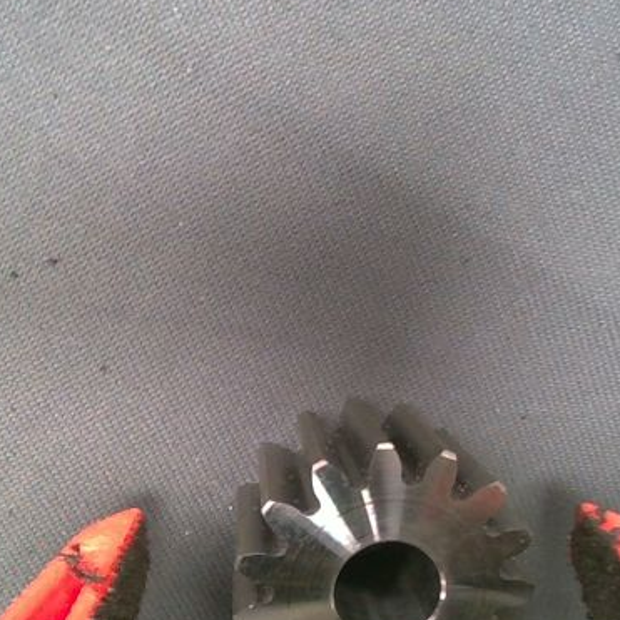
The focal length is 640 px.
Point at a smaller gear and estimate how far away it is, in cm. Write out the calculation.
Pixel: (386, 612)
Endpoints: (236, 561), (513, 561)
Size in the image = 513 - 236 = 277 px
Physical size ≈ 4.0 cm
Distance = focal length × physical size / size in the image = 640 × 4.0 / 277 = 9.2 cm
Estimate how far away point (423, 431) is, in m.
0.099
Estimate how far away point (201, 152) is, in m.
0.100
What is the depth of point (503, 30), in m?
0.103
